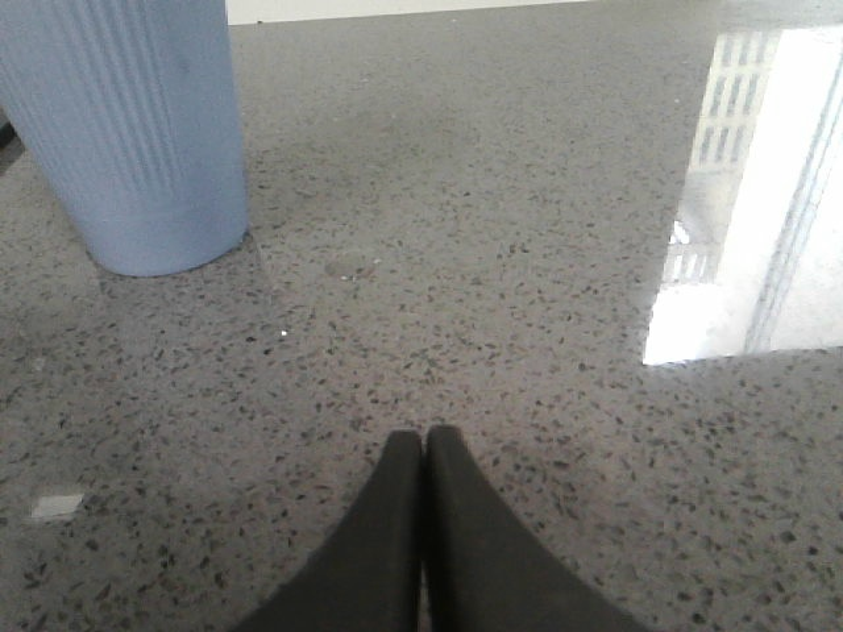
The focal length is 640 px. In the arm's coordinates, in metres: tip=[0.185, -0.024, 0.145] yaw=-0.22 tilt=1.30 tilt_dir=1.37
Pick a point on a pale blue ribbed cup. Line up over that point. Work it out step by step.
Pale blue ribbed cup: pixel (132, 125)
Going straight down, the gripper lands at: (441, 574)
Offset right in the picture: about -0.082 m
Offset up in the picture: about 0.109 m
Picture right, in the arm's axes = (cos(yaw), sin(yaw)) = (cos(-0.22), sin(-0.22)) = (0.976, -0.218)
Picture up, in the arm's axes = (-sin(yaw), cos(yaw)) = (0.218, 0.976)
Move = offset right * picture right + offset up * picture up = -0.082 * (0.976, -0.218) + 0.109 * (0.218, 0.976) = (-0.056, 0.124) m
Target = tip + move = (0.185, -0.024) + (-0.056, 0.124) = (0.129, 0.100) m
Distance to move = sqrt((-0.056)^2 + 0.124^2) = 0.136 m
Already lined up (within 0.02 m)? 0.136 >= 0.02, so no
